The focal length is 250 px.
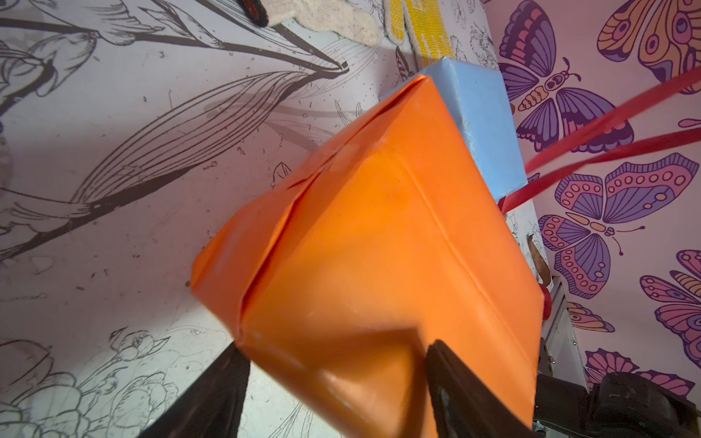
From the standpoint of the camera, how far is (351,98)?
24.7 centimetres

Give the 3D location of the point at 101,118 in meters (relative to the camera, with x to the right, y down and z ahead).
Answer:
(-0.129, -0.049, 0.133)

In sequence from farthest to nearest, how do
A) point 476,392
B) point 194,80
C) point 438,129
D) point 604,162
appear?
point 604,162 > point 194,80 > point 438,129 > point 476,392

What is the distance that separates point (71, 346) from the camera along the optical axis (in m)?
0.115

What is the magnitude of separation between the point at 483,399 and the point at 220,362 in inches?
3.06

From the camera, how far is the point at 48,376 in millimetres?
110

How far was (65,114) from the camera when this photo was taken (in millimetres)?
125

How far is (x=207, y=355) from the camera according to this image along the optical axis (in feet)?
0.477

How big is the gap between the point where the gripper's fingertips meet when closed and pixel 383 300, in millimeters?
28

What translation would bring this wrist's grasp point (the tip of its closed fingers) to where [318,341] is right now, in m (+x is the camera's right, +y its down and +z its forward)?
(-0.006, -0.015, -0.022)

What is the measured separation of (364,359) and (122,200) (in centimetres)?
14.6

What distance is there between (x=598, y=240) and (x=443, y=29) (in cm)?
50.8

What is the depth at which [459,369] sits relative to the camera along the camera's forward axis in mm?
76

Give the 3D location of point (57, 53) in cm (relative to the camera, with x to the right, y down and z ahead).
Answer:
(-14.5, -7.8, 12.6)

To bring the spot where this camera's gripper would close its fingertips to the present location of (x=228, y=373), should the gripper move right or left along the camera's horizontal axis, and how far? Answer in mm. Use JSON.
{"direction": "left", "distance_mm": 35}

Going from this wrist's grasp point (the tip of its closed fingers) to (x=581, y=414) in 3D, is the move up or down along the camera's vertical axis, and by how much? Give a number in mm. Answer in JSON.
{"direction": "down", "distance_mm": 194}

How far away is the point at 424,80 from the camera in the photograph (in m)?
0.130

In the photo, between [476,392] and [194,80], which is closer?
[476,392]

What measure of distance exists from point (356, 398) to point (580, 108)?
0.670 meters

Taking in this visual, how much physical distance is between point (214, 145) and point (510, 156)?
28.9 cm

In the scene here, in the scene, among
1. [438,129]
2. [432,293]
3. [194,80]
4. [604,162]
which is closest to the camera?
[432,293]

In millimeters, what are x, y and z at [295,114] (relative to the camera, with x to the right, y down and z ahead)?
(-37, -79, 206)

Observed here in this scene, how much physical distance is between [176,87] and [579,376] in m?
0.854

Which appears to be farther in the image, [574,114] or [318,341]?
[574,114]

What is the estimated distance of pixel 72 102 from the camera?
0.127 metres

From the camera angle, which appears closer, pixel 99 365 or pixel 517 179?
pixel 99 365

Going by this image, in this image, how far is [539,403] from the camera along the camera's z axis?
1.162 ft
